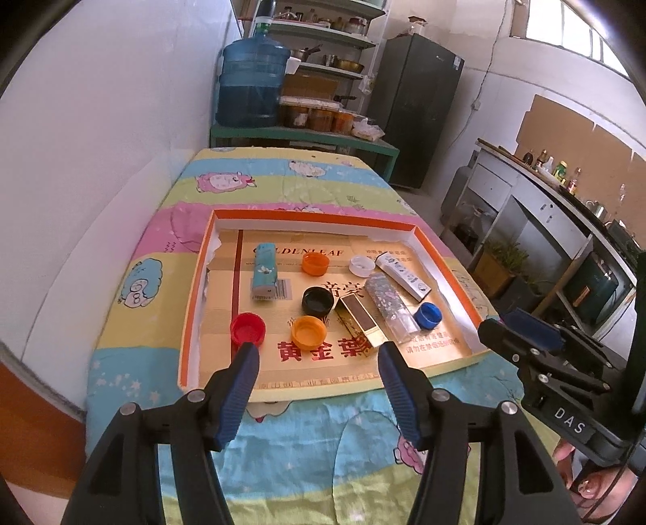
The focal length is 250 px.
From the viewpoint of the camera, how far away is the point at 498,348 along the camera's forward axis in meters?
0.13

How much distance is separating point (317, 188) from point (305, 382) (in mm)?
383

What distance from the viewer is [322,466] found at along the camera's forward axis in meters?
0.14

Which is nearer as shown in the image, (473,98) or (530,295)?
(530,295)

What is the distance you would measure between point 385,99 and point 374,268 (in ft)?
6.54

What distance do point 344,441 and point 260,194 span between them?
15.38 inches

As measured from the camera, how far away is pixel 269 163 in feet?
1.75

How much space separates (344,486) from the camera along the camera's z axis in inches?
5.25

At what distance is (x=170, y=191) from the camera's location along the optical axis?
0.39 m

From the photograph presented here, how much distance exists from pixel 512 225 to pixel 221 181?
1.50 m

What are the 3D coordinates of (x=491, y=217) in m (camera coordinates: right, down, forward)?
(1.042, -0.391, 1.212)

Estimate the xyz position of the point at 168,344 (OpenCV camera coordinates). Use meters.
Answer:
(-0.132, 0.055, 0.183)

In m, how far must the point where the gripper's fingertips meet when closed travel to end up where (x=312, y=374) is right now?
0.08

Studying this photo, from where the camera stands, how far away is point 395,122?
165.4cm

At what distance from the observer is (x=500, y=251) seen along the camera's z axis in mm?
1121

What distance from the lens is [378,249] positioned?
0.35 metres

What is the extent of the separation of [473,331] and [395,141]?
2024mm

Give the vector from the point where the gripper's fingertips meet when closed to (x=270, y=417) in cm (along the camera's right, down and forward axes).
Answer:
(-3.7, 6.6, 3.2)

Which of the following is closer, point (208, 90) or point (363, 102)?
point (208, 90)

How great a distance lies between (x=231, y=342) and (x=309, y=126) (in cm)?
101.3

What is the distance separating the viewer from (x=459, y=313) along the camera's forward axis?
274 millimetres

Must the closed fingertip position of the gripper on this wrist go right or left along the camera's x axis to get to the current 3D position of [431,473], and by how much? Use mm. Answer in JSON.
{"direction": "right", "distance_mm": 28}

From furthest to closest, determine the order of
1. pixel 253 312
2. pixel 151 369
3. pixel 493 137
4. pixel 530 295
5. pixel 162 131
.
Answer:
pixel 493 137
pixel 530 295
pixel 162 131
pixel 253 312
pixel 151 369

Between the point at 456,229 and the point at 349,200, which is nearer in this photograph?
the point at 349,200

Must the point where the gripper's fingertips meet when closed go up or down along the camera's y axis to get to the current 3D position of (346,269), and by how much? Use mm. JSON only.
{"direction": "up", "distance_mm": 50}

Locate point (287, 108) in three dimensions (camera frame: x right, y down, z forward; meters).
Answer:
(-0.135, -0.719, 0.841)

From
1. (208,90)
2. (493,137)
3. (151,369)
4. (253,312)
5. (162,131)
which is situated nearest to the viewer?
(151,369)
